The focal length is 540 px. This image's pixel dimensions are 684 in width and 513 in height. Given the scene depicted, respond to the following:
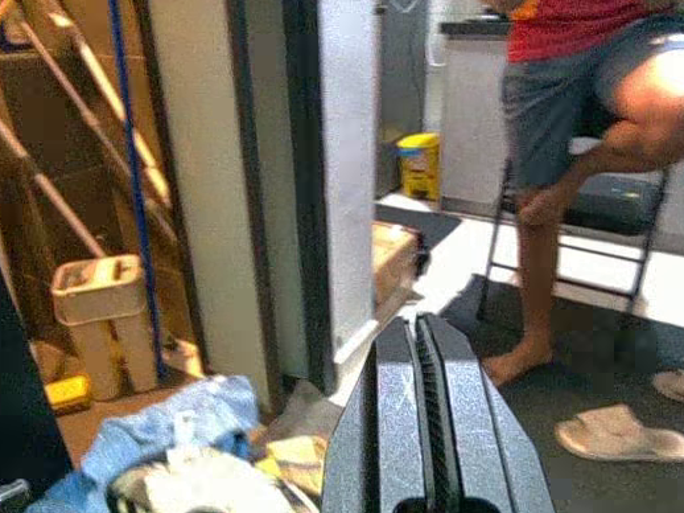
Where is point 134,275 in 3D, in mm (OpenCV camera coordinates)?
(-490, 46, 1279)

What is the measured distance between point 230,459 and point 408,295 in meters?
1.255

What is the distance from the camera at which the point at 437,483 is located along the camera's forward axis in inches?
2.83

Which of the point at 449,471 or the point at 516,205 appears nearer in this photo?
the point at 449,471

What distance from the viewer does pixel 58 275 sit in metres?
1.282

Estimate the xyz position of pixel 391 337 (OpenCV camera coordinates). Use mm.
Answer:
(9, 15, 95)

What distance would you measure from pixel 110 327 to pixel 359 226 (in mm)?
657

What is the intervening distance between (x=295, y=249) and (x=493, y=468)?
1.015 meters

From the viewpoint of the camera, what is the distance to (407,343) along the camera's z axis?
0.094 m

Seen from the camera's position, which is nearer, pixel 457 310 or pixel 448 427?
pixel 448 427

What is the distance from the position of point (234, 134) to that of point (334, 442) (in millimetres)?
894

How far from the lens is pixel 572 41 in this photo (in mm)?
1026

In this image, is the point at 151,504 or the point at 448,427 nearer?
the point at 448,427

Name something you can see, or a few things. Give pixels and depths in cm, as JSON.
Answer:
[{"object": "person", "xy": [573, 81], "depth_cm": 104.4}]

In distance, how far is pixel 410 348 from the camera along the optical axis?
9.2 centimetres

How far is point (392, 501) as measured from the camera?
6.6 cm

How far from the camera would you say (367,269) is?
4.174ft

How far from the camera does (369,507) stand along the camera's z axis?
0.068m
